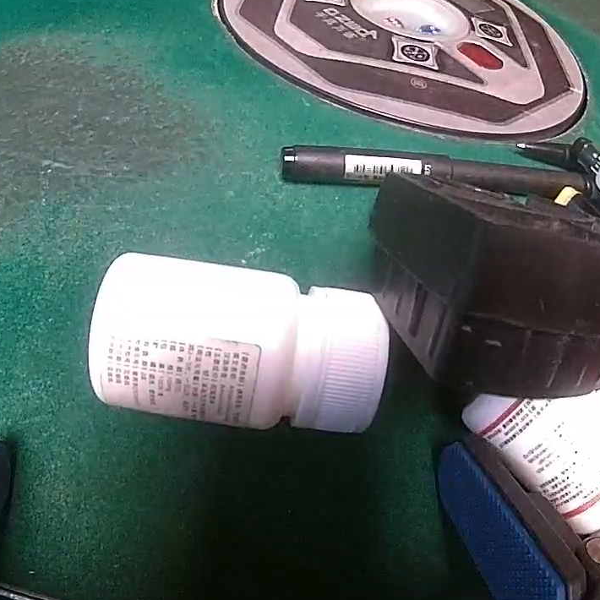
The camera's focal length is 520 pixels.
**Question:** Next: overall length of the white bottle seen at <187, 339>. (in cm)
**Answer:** 5.8 centimetres

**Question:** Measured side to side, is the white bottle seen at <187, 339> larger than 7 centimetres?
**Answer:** no

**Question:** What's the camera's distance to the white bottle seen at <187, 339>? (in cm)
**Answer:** 9.6 centimetres

